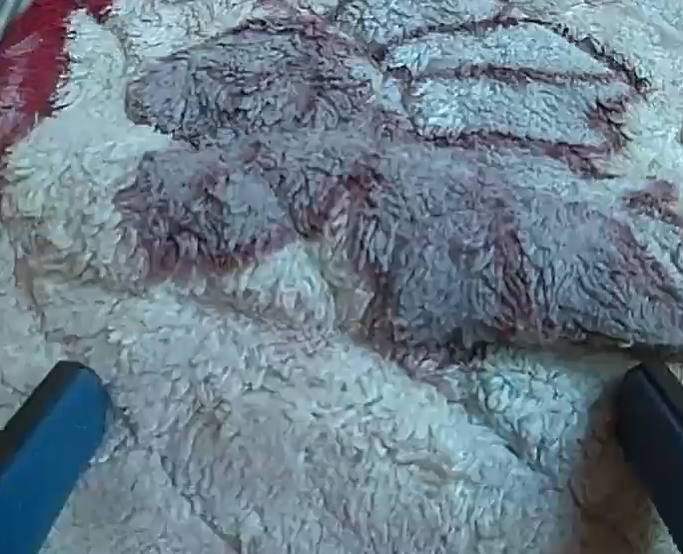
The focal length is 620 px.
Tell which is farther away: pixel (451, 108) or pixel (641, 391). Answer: Pixel (451, 108).
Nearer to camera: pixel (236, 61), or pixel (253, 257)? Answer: Pixel (253, 257).
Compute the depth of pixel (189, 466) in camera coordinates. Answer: 10.2 centimeters.
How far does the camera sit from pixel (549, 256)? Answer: 10.7 centimeters.
